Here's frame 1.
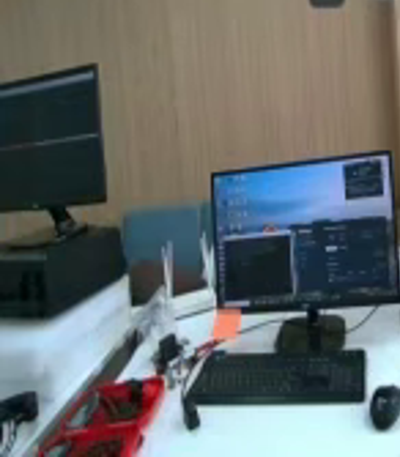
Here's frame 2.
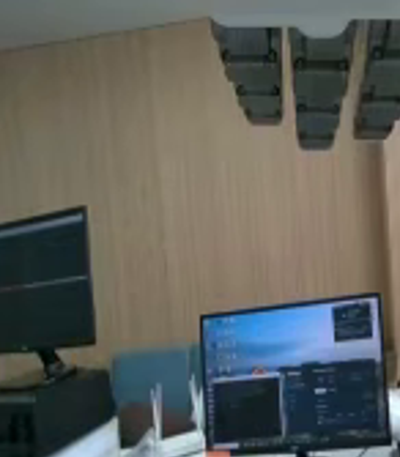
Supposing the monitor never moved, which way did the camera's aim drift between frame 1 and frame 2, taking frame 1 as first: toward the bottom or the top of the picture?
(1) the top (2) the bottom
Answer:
(1) the top
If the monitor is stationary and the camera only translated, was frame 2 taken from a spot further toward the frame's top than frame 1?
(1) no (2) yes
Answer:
(2) yes
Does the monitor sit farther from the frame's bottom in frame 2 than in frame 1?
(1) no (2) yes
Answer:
(1) no
